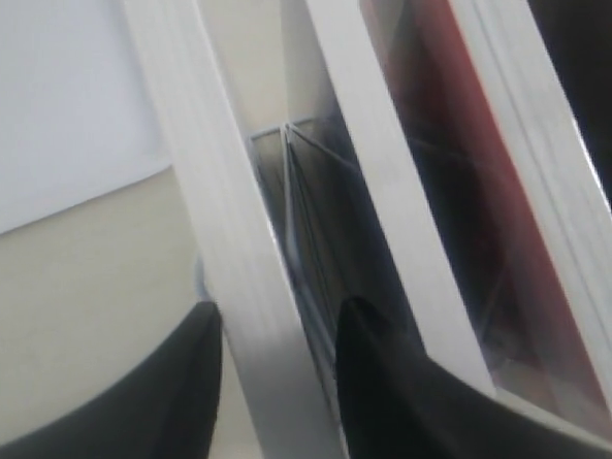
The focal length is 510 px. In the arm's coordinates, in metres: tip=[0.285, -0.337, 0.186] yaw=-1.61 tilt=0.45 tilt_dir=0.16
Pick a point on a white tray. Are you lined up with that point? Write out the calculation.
White tray: pixel (44, 102)
Going straight down, the gripper lands at: (286, 359)
Offset right in the picture ≈ -0.186 m
Offset up in the picture ≈ 0.136 m
Picture right, in the arm's axes = (cos(yaw), sin(yaw)) = (cos(-1.61), sin(-1.61)) = (-0.039, -0.999)
Picture up, in the arm's axes = (-sin(yaw), cos(yaw)) = (0.999, -0.039)
Move = offset right · picture right + offset up · picture up = -0.186 · (-0.039, -0.999) + 0.136 · (0.999, -0.039) = (0.143, 0.181) m
New position = tip + move = (0.285, -0.337) + (0.143, 0.181) = (0.428, -0.156) m
Distance to move = √(0.143² + 0.181²) = 0.231 m
Lined up (within 0.02 m)? 0.231 ≥ 0.02, so no
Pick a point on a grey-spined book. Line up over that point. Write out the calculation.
Grey-spined book: pixel (240, 258)
Going straight down, the gripper lands at: (286, 359)
Offset right in the picture ≈ -0.011 m
Offset up in the picture ≈ 0.024 m
Picture right, in the arm's axes = (cos(yaw), sin(yaw)) = (cos(-1.61), sin(-1.61)) = (-0.039, -0.999)
Picture up, in the arm's axes = (-sin(yaw), cos(yaw)) = (0.999, -0.039)
Move = offset right · picture right + offset up · picture up = -0.011 · (-0.039, -0.999) + 0.024 · (0.999, -0.039) = (0.024, 0.010) m
New position = tip + move = (0.285, -0.337) + (0.024, 0.010) = (0.309, -0.327) m
Distance to move = √(0.024² + 0.010²) = 0.026 m
Lined up already (within 0.02 m)? 0.026 ≥ 0.02, so no
